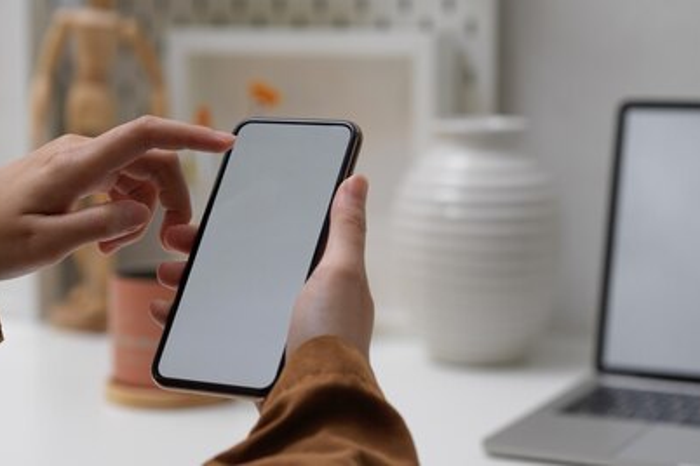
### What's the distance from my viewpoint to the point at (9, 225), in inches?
About 46.4 in.

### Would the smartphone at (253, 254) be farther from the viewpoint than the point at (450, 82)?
Nope.

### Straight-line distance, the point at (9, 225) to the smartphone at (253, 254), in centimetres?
About 13.2 cm.

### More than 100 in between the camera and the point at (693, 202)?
Nope.

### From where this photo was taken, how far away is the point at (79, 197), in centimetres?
About 118.7 cm.

